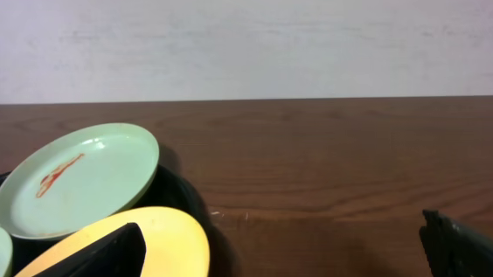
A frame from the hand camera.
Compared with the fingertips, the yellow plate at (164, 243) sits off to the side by 10.5 centimeters left.
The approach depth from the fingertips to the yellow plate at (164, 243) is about 12.8 centimeters.
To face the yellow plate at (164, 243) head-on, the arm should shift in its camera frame down.
